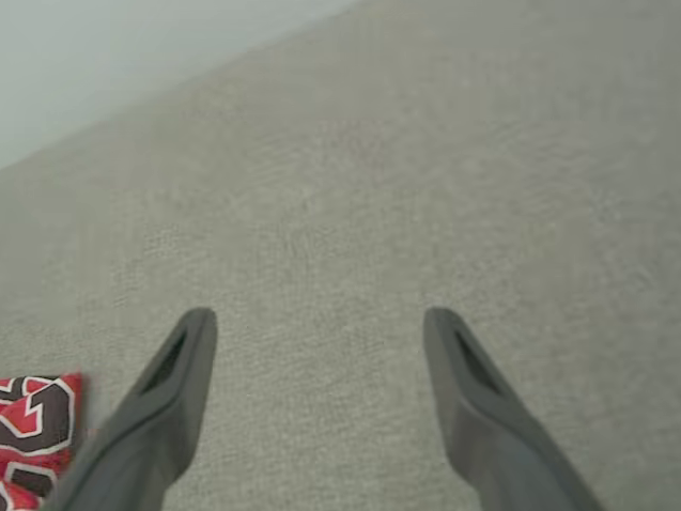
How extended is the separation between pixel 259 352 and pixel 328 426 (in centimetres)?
5.3

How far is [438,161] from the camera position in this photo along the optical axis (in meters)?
0.288

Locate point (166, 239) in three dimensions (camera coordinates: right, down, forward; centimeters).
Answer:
(-10.6, -1.0, 31.4)

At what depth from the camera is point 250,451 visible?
213mm

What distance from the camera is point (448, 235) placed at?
25.7 centimetres

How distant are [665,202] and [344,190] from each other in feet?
0.507

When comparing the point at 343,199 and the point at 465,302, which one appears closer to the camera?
the point at 465,302

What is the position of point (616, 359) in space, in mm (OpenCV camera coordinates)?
(102, 39, 196)

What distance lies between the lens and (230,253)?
29.6 cm

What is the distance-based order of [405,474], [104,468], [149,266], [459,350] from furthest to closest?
[149,266], [405,474], [459,350], [104,468]

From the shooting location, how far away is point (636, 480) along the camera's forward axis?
16.9 cm

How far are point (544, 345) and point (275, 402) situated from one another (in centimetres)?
11.4

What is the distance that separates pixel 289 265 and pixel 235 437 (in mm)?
96

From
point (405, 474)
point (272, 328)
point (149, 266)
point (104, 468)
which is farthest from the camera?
point (149, 266)

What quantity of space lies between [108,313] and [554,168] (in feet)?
0.828

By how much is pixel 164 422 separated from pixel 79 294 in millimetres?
278

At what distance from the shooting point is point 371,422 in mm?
207

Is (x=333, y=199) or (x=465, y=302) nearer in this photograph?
(x=465, y=302)

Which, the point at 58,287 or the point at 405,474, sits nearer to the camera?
the point at 405,474

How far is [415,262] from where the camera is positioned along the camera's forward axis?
0.252 m

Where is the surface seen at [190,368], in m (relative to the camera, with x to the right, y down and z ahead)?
(-0.026, 0.019, 0.089)

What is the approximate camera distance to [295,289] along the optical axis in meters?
0.264

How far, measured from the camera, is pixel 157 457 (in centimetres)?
7.5
